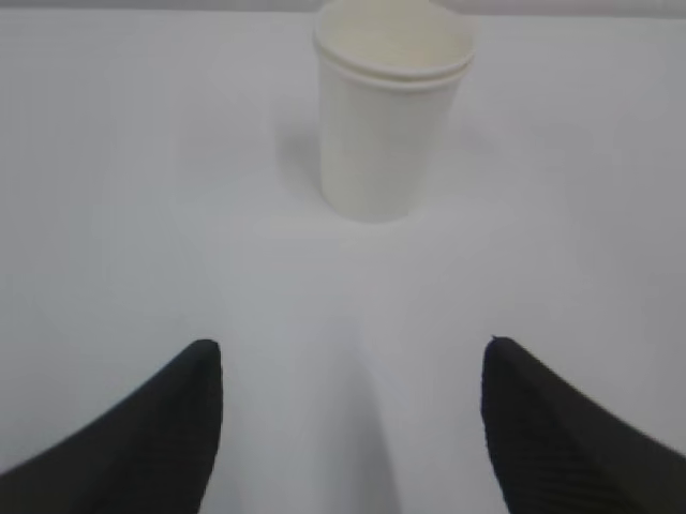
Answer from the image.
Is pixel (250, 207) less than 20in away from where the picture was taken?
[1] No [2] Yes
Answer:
2
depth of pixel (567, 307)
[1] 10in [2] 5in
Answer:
1
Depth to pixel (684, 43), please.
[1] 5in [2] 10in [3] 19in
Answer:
3
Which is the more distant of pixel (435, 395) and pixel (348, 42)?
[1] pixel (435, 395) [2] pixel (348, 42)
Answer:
2
